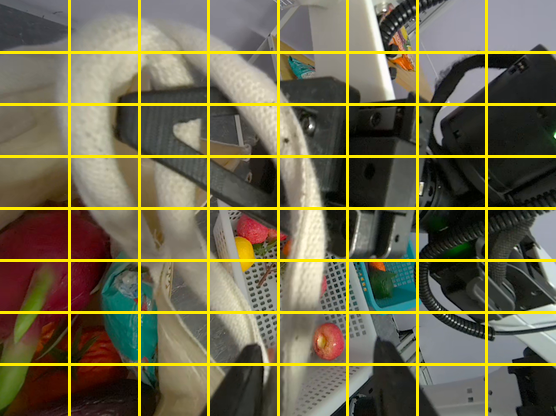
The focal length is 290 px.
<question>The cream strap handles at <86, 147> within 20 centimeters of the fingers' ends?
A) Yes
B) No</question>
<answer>A)</answer>
